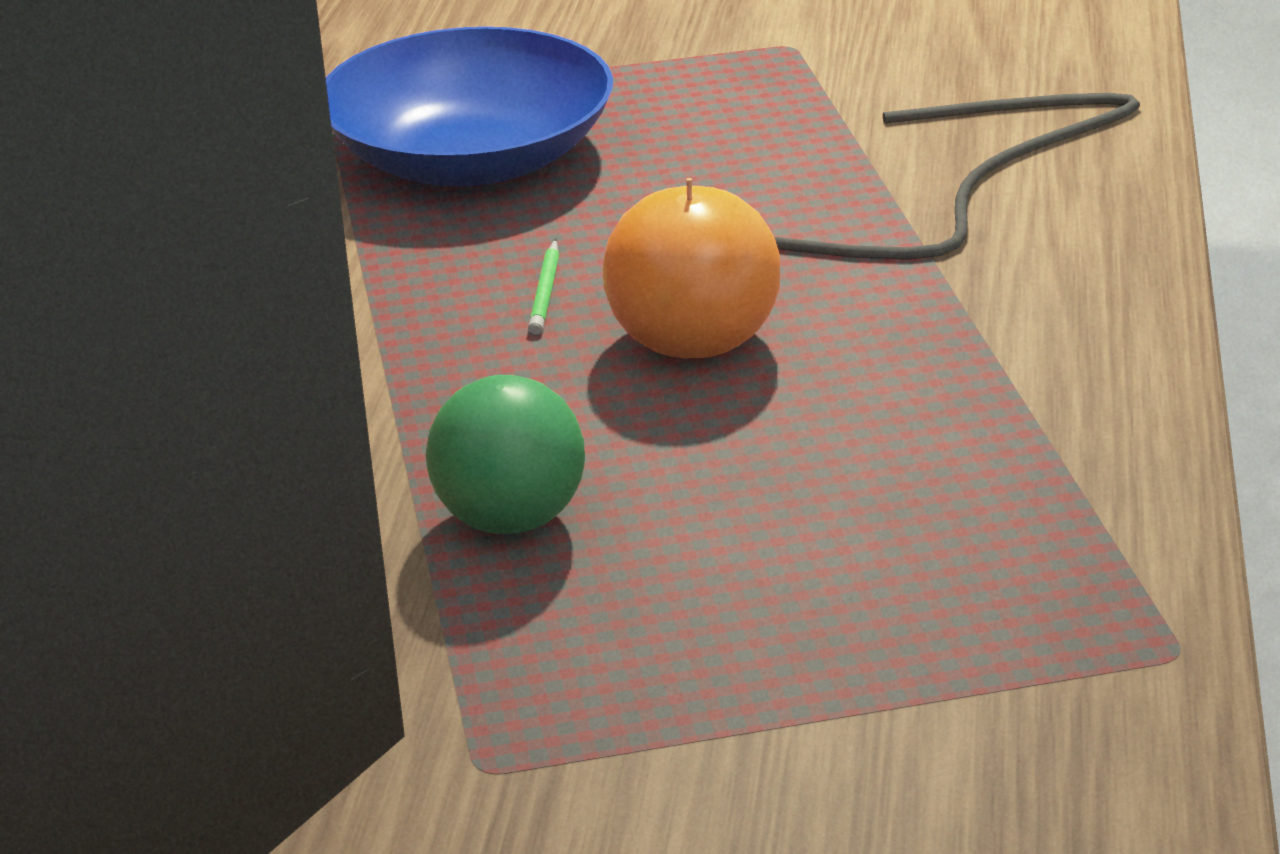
Q: Which object, the ball @ (505, 454) or the bowl @ (467, 103), has more distance to the camera?
A: the bowl
Q: Need the camera-distance difference: the pen @ (544, 290) minus pixel (27, 722).
A: 55.4 cm
Q: Of pixel (715, 387) and pixel (168, 843), which one is farther from the camera?
A: pixel (715, 387)
Q: Where along the depth axis is pixel (1173, 618), counting from the camera?
A: 93.6 cm
Q: What's the distance to pixel (463, 578) from the camera position?
A: 97.5 cm
